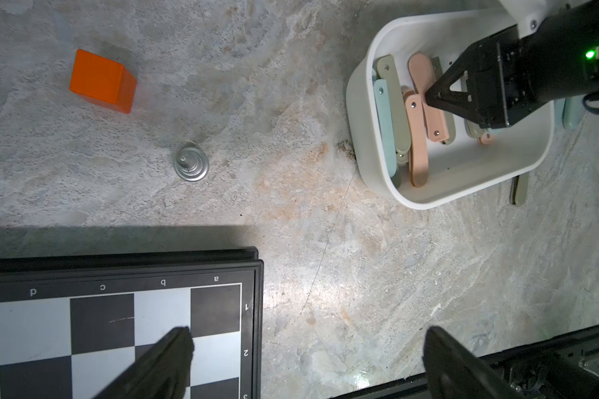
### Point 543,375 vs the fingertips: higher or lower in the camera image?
lower

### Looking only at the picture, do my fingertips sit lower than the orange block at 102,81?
yes

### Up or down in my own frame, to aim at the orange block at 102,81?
up

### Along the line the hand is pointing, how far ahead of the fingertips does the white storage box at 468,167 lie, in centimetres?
about 23.5cm

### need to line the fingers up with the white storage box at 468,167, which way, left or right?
right

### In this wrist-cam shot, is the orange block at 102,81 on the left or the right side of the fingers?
left

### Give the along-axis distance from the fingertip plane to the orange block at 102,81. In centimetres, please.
about 12.9cm

